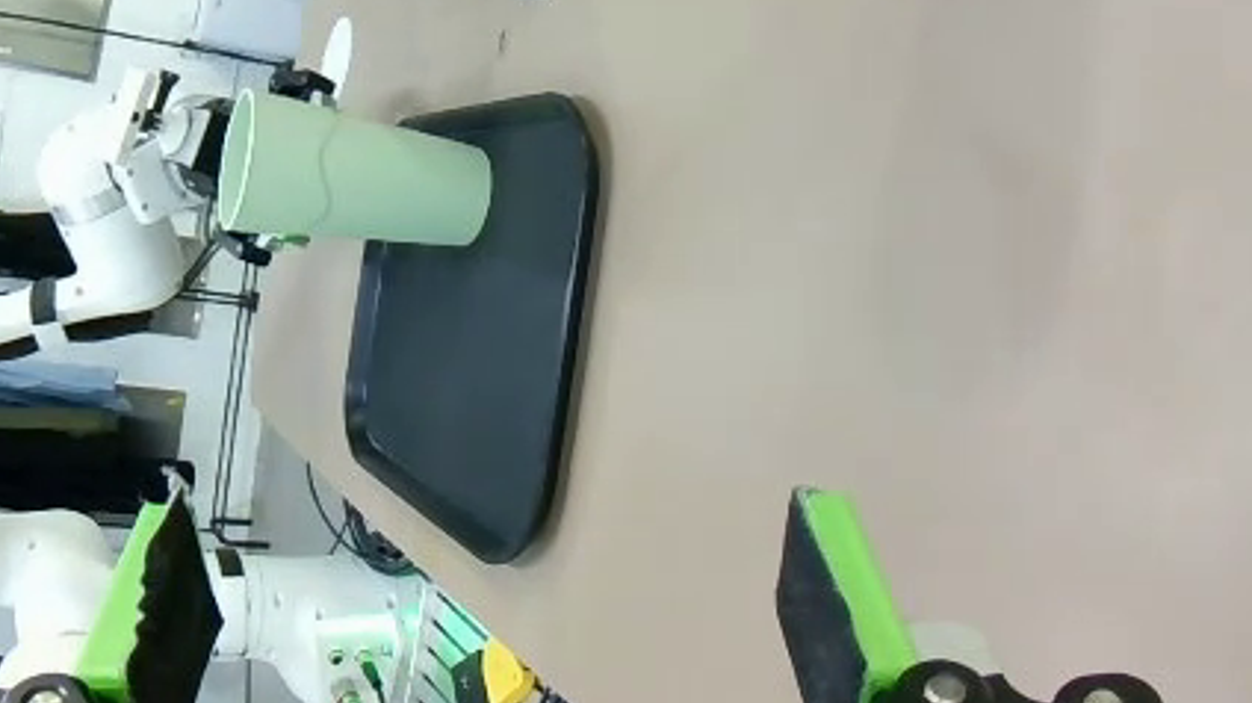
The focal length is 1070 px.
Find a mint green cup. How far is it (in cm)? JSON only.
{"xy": [305, 166], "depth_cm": 61.0}
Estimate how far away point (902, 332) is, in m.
0.350
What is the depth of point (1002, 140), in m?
0.319
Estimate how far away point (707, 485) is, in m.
0.435
